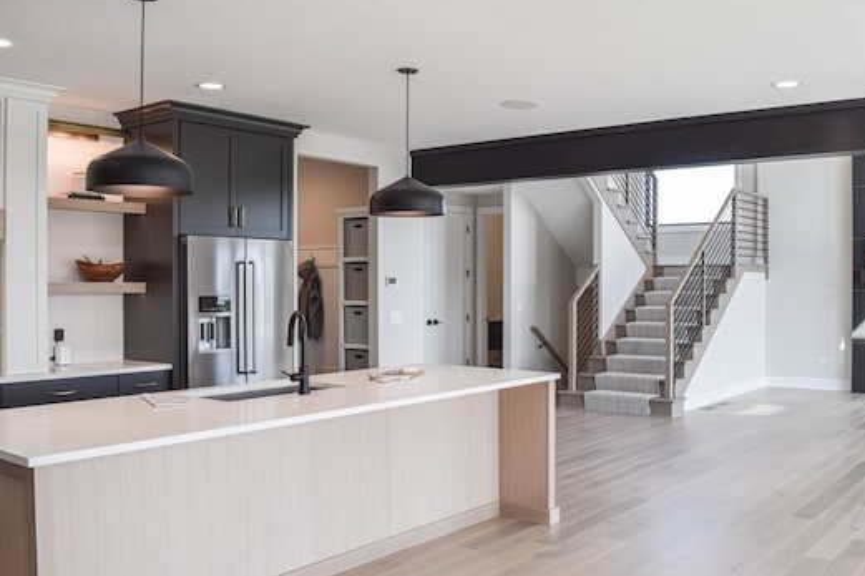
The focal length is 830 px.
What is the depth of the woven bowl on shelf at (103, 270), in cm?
593.8
